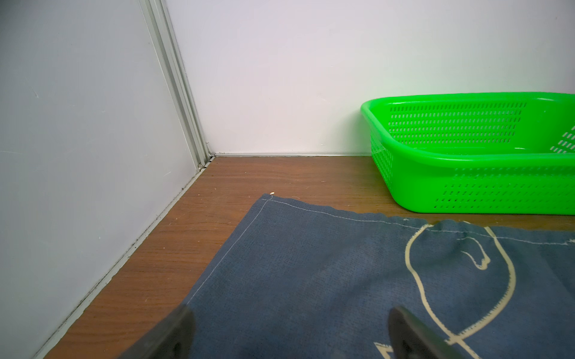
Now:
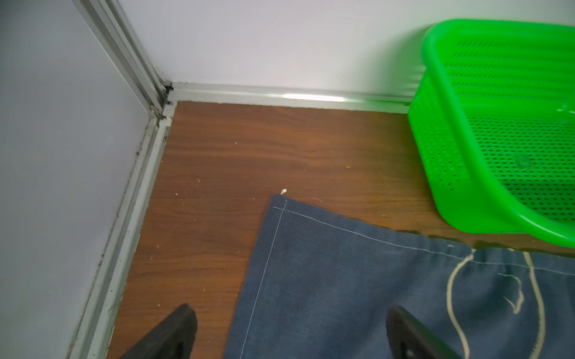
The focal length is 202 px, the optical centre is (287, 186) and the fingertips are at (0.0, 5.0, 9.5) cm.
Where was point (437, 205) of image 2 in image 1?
[391, 194]
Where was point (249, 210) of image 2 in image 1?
[244, 202]
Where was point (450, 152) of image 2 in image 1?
[385, 153]
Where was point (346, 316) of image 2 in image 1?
[306, 260]
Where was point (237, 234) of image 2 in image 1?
[232, 213]
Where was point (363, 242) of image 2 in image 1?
[328, 218]
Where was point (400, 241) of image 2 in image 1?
[360, 217]
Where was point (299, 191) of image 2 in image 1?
[283, 193]
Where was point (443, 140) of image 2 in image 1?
[383, 152]
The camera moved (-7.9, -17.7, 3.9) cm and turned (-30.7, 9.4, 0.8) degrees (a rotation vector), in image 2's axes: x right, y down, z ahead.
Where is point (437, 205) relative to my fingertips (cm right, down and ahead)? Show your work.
Same point in image 1: (391, 194)
Lens distortion: small
Without the rotation = (391, 194) rotated by (30.7, -9.4, -0.8) degrees = (361, 79)
Disparity in y = 79 - 205 = -126 px
Pixels from centre = 79 - 186 = -107 px
Depth = (focal length * move down - pixels from centre * move ahead) / disparity = (202 * (-17.7) - (-107) * 3.9) / (-126) = (-3575.4 - (-417.3)) / (-126) = -3158.1 / (-126) = 25.1 cm
Right of the camera ~ 18.7 cm
Down from the camera ~ 2.2 cm
From the fingertips = (right, down, depth) - fingertips = (18.7, 2.2, 25.1) - (0.0, 5.0, 9.5) = (18.7, -2.8, 15.6) cm
Would closing now pinch that exact spot? no
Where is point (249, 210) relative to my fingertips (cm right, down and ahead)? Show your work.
Same point in image 1: (244, 202)
Lens distortion: small
Without the rotation = (244, 202) rotated by (30.7, -9.4, -0.8) degrees = (199, 85)
Disparity in y = 85 - 210 = -125 px
Pixels from centre = 85 - 186 = -101 px
Depth = (focal length * move down - pixels from centre * move ahead) / disparity = (202 * (-17.7) - (-101) * 3.9) / (-125) = (-3575.4 - (-393.9)) / (-125) = -3181.5 / (-125) = 25.5 cm
Right of the camera ~ -4.8 cm
Down from the camera ~ 2.8 cm
From the fingertips = (right, down, depth) - fingertips = (-4.8, 2.8, 25.5) - (0.0, 5.0, 9.5) = (-4.8, -2.2, 16.0) cm
Would closing now pinch that exact spot? no
